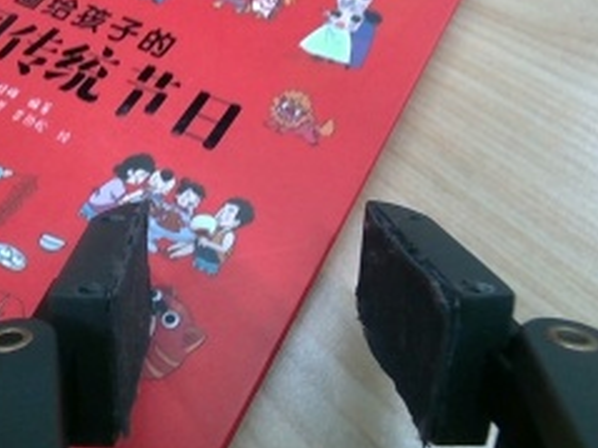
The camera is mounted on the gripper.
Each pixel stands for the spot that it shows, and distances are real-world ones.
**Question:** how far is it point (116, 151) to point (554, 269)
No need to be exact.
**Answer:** 0.10 m

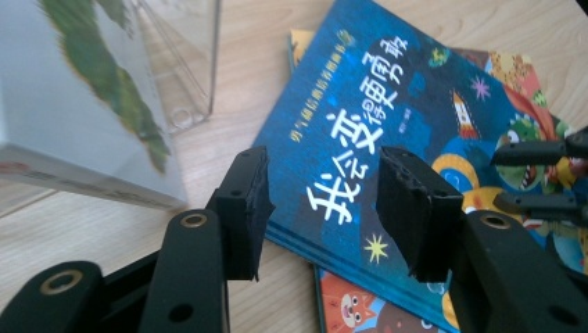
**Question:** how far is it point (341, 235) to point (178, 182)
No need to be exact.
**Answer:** 0.11 m

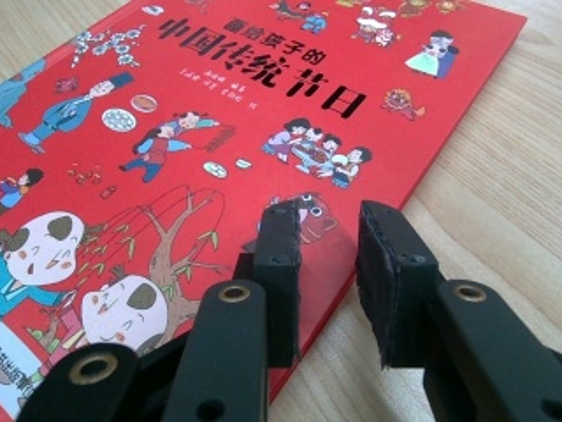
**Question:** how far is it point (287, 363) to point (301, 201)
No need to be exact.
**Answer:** 0.05 m

